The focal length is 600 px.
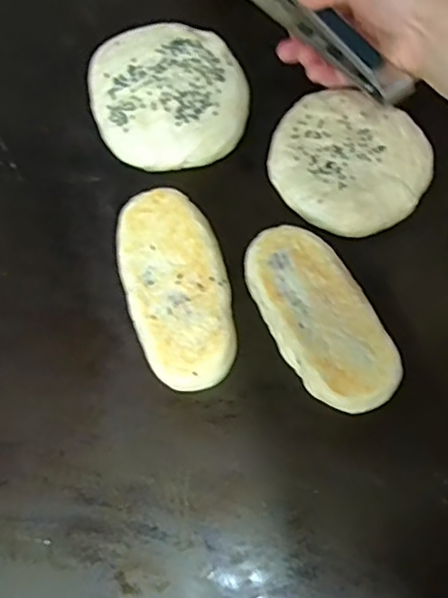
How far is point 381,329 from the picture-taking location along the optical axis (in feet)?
1.37

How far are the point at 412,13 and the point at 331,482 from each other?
317 millimetres

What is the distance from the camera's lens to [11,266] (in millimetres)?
475

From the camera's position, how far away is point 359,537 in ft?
1.30

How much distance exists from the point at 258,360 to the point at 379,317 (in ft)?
0.31

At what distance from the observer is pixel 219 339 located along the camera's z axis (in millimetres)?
419

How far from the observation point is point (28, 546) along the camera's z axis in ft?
1.33

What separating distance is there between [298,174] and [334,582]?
29.5cm

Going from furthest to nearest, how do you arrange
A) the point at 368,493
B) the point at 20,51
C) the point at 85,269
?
1. the point at 20,51
2. the point at 85,269
3. the point at 368,493

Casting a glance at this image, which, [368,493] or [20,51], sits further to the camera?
[20,51]

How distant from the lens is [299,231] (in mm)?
440

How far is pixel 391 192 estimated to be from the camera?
0.45 meters

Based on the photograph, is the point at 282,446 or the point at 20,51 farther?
the point at 20,51

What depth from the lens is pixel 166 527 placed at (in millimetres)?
406

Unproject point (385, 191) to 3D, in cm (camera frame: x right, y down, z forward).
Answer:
(12.4, -8.1, 45.2)

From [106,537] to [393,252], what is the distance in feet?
0.94

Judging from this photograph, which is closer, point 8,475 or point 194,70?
point 8,475

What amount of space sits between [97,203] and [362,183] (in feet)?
0.67

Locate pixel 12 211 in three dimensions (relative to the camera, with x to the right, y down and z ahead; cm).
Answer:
(-15.8, -6.4, 49.1)

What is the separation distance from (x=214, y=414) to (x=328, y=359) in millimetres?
89

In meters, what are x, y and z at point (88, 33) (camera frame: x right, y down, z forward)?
(-0.109, -0.219, 0.539)

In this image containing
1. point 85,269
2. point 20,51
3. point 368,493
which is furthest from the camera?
point 20,51

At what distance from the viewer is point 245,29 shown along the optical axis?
51.8cm
